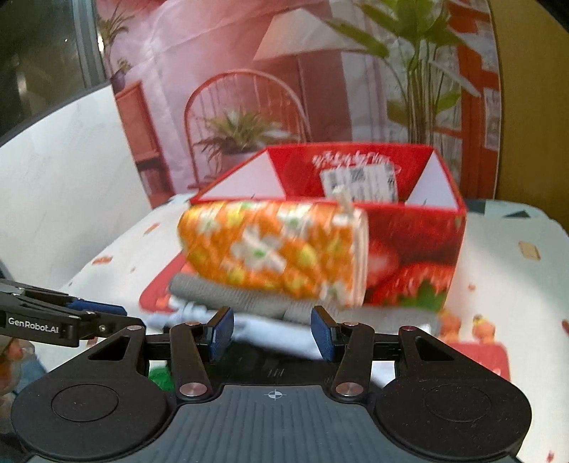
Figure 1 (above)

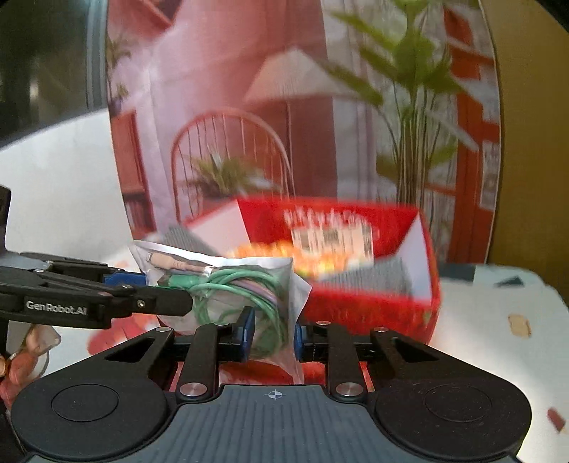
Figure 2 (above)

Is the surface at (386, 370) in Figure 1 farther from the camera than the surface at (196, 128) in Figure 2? no
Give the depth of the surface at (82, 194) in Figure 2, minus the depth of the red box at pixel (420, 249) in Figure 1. 76.6 cm
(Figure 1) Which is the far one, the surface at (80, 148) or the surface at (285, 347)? the surface at (80, 148)
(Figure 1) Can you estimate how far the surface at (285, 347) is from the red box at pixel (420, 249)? roughly 15.0 cm
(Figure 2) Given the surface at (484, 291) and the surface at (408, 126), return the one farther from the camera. the surface at (408, 126)
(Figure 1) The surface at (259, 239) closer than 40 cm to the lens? yes
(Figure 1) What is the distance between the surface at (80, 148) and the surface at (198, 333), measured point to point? roughly 126.8 cm
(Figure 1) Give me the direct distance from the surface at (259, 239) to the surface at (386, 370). roughly 15.9 cm
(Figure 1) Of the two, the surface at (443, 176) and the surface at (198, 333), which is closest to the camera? the surface at (198, 333)
